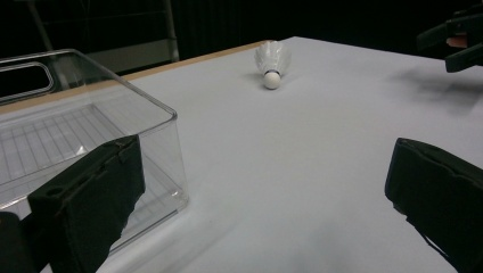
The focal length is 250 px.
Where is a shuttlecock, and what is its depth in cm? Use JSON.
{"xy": [271, 64], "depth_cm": 39.5}
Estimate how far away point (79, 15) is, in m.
1.30
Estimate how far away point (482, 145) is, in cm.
26.1
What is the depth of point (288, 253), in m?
0.16
